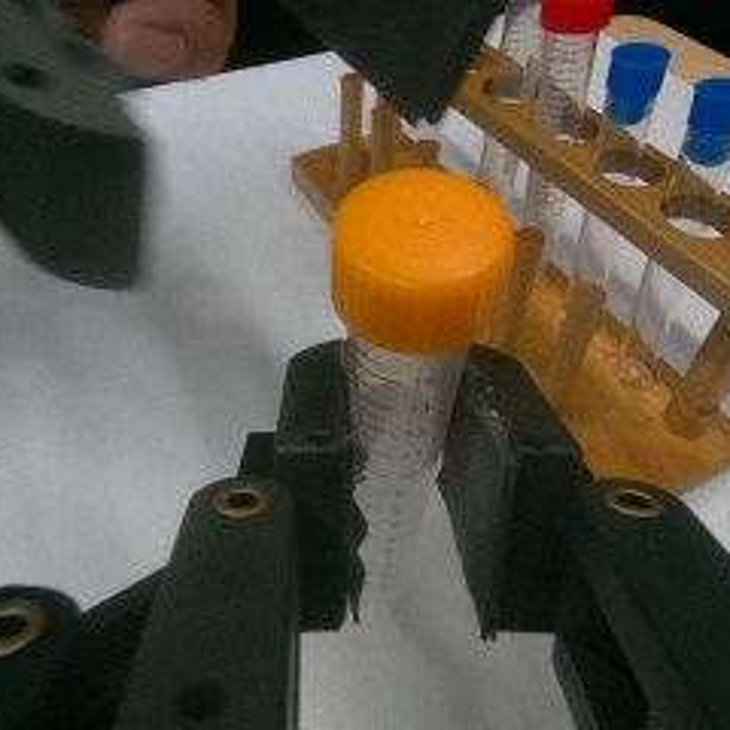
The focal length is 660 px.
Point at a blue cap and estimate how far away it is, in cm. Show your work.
Pixel: (637, 71)
Opposite edges: (609, 74), (658, 90)
Apparent size = √((658 − 609)² + (90 − 74)²) = 52 px
Actual size ≈ 1.5 cm
Depth = focal length × actual size / apparent size = 660 × 1.5 / 52 = 19.0 cm
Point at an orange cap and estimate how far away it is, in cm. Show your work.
Pixel: (421, 232)
Opposite edges: (422, 171), (422, 351)
Apparent size = 351 − 171 = 180 px
Actual size ≈ 1.8 cm
Depth = focal length × actual size / apparent size = 660 × 1.8 / 180 = 6.6 cm
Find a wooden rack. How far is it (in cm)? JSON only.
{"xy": [658, 436], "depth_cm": 23.0}
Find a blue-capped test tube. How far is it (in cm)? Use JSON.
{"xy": [725, 98], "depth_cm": 17.3}
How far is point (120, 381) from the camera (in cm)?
26.8
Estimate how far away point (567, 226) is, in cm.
33.4
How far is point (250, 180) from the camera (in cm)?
36.5
